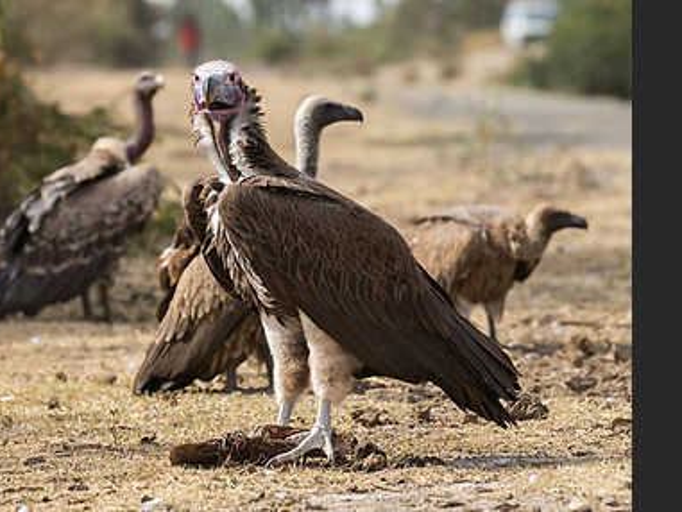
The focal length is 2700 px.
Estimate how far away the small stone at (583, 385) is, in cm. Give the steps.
Edges: (564, 382), (597, 382)
Physical size ≈ 17.2 cm
Size in the image = 597 - 564 = 33 px
Depth = focal length · physical size / size in the image = 2700 · 17.2 / 33 = 1407.3 cm
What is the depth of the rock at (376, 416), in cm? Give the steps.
Edges: (350, 418), (390, 417)
Physical size ≈ 18.1 cm
Size in the image = √((390 - 350)² + (418 - 417)²) = 40 px
Depth = focal length · physical size / size in the image = 2700 · 18.1 / 40 = 1221.8 cm
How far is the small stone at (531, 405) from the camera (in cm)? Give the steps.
Edges: (509, 409), (548, 409)
Physical size ≈ 17.8 cm
Size in the image = 548 - 509 = 39 px
Depth = focal length · physical size / size in the image = 2700 · 17.8 / 39 = 1232.3 cm
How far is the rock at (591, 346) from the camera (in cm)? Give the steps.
Edges: (572, 339), (609, 350)
Physical size ≈ 22.3 cm
Size in the image = √((609 - 572)² + (350 - 339)²) = 39 px
Depth = focal length · physical size / size in the image = 2700 · 22.3 / 39 = 1543.8 cm
